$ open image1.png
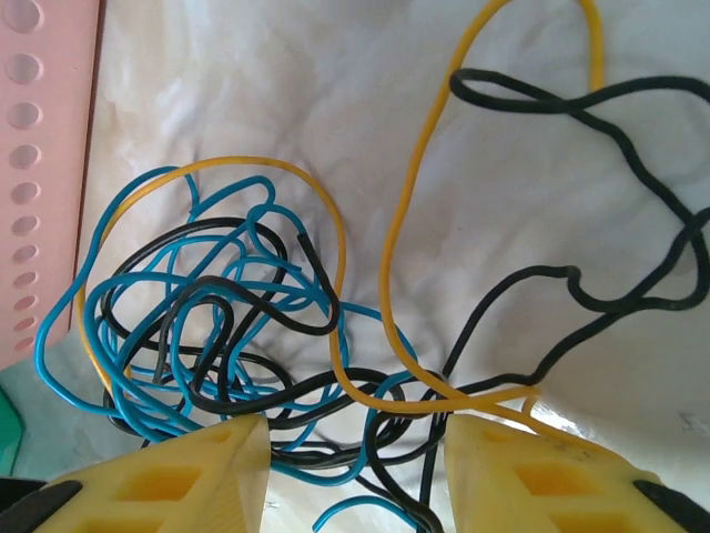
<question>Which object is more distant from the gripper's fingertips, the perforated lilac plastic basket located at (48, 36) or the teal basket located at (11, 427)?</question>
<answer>teal basket</answer>
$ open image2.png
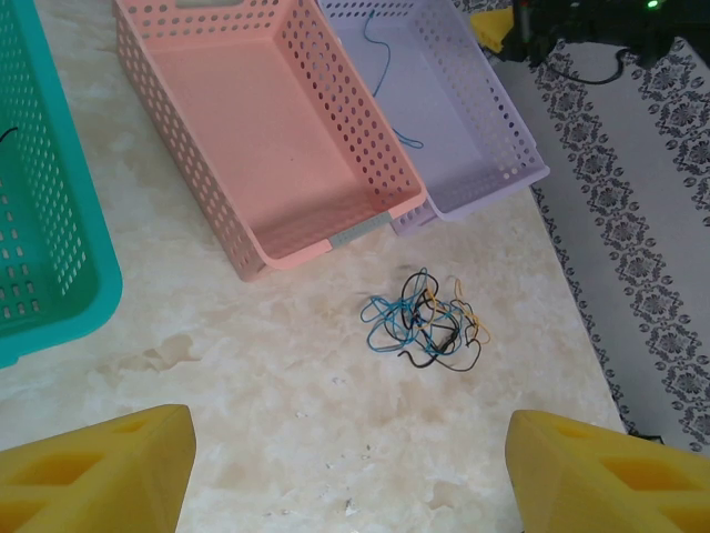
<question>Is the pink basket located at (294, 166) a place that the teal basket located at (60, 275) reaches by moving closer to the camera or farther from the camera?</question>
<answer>farther</answer>
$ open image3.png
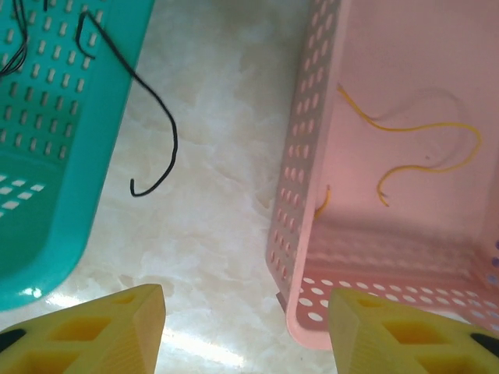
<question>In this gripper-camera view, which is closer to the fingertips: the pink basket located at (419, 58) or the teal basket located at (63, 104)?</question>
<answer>teal basket</answer>
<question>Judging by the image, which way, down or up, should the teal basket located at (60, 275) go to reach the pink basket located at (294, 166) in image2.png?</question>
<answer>up</answer>
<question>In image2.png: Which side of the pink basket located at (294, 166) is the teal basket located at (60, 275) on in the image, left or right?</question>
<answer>left</answer>
